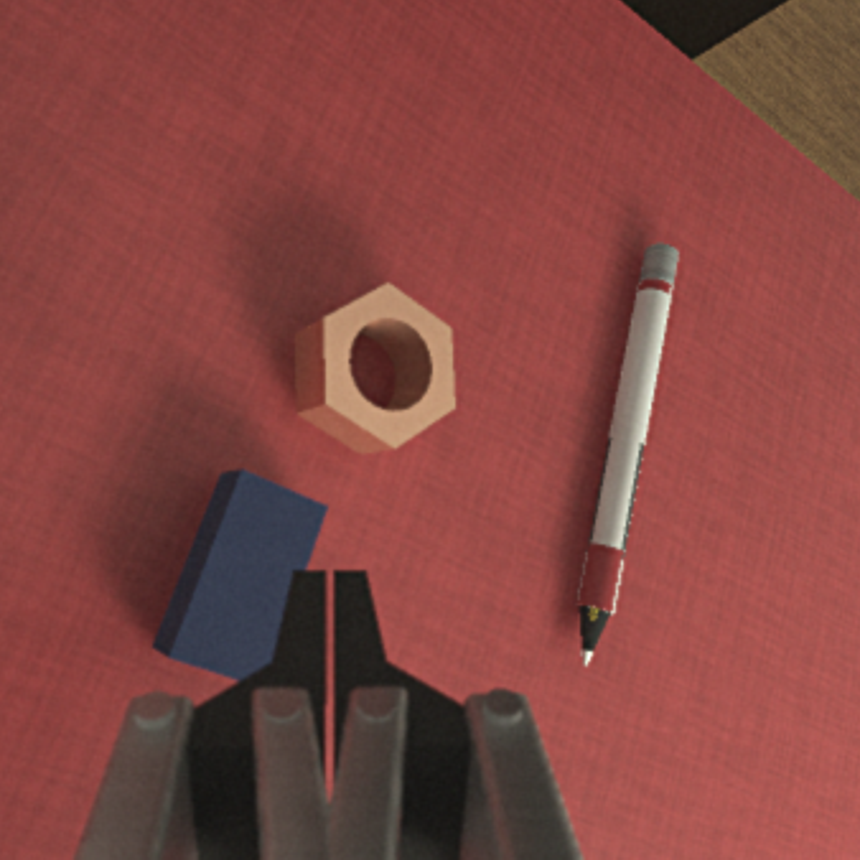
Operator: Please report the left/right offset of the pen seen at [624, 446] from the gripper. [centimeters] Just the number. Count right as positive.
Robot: 7.8
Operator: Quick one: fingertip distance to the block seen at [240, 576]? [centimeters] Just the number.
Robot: 3.7
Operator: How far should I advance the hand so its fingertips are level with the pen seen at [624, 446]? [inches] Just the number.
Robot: 3.5
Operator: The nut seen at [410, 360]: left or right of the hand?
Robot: right
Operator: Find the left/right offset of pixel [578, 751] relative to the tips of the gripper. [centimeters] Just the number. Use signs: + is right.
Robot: 6.2
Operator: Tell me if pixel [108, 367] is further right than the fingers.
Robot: Nope.
